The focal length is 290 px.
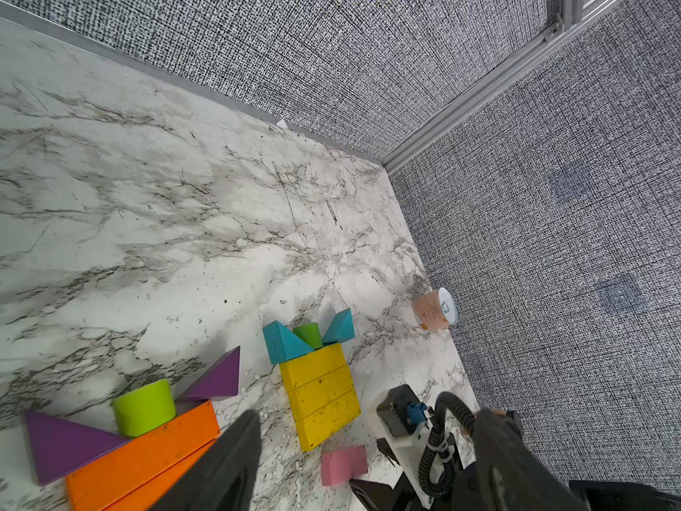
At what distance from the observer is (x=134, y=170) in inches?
11.48

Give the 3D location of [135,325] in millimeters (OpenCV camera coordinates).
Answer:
(-166, 54, 245)

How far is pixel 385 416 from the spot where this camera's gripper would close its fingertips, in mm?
177

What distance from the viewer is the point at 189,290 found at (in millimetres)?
286

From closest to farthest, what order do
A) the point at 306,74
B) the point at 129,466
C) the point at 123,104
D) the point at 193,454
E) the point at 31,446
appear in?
the point at 31,446
the point at 129,466
the point at 193,454
the point at 123,104
the point at 306,74

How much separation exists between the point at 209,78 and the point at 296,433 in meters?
0.443

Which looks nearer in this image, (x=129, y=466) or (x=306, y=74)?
(x=129, y=466)

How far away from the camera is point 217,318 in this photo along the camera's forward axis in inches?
11.61

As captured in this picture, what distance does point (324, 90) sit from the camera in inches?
20.05

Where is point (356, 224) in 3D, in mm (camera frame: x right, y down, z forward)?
(34, -54, 548)

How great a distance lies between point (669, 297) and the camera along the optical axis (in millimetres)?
461

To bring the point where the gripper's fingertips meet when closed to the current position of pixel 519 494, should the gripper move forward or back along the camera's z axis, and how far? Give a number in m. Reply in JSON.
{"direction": "back", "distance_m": 0.032}

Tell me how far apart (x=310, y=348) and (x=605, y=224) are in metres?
0.596

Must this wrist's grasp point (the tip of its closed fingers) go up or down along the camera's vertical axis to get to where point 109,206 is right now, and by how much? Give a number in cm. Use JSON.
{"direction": "up", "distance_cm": 9.2}

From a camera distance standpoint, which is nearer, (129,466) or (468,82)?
(129,466)

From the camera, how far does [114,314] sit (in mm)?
239

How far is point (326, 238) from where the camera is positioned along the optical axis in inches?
18.33

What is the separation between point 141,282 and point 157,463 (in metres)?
0.132

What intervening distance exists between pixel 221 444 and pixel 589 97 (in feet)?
2.503

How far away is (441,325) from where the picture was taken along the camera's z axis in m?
0.554

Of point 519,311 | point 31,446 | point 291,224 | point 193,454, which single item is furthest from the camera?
point 519,311

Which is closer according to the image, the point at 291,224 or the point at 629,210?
the point at 291,224

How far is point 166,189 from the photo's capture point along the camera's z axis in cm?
30.7

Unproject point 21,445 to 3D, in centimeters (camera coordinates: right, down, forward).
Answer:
(-19.0, 10.7, 18.5)

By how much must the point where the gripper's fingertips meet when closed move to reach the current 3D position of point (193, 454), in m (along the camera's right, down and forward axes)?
(-0.119, 0.092, 0.132)

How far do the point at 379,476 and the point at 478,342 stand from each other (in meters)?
0.415

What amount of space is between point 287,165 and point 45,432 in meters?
0.376
